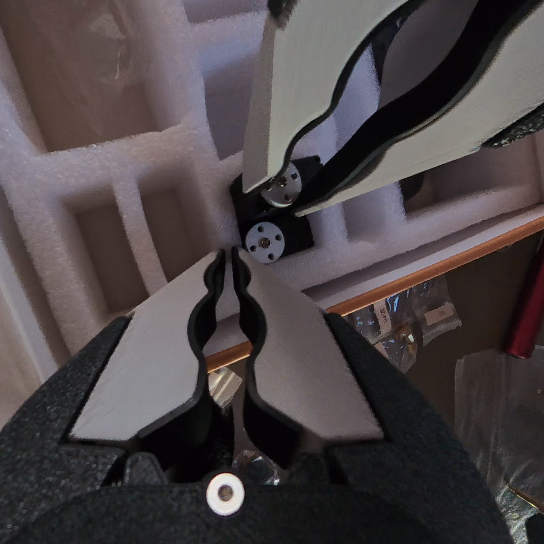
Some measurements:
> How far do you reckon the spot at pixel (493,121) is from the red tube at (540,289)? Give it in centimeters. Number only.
28.8
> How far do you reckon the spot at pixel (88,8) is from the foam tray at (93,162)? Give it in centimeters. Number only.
10.3
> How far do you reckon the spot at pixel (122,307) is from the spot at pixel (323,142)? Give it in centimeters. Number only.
13.5
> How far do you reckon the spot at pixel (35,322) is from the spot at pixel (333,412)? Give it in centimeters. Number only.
11.1
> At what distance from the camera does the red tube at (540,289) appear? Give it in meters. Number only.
0.320
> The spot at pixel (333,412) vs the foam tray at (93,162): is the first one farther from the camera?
no
